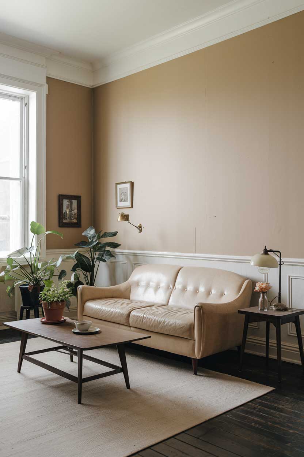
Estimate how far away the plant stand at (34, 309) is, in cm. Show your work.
Edge pixels: (19, 312), (43, 312)
Actual size ≈ 29.1 cm
Size in the image = 43 - 19 = 24 px
Focal length ≈ 420 px
Distance from the camera = focal length · actual size / size in the image = 420 · 29.1 / 24 = 509.2 cm
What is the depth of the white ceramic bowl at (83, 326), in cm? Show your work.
Edge pixels: (74, 324), (91, 324)
Actual size ≈ 13.5 cm
Size in the image = 91 - 74 = 17 px
Distance from the camera = focal length · actual size / size in the image = 420 · 13.5 / 17 = 333.5 cm
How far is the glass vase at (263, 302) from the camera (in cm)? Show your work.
Edge pixels: (263, 292), (263, 311)
Actual size ≈ 16.4 cm
Size in the image = 311 - 292 = 19 px
Distance from the camera = focal length · actual size / size in the image = 420 · 16.4 / 19 = 362.5 cm
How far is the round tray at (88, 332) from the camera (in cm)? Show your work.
Edge pixels: (72, 331), (100, 330)
Actual size ≈ 22.5 cm
Size in the image = √((100 - 72)² + (331 - 330)²) = 28 px
Distance from the camera = focal length · actual size / size in the image = 420 · 22.5 / 28 = 337.5 cm
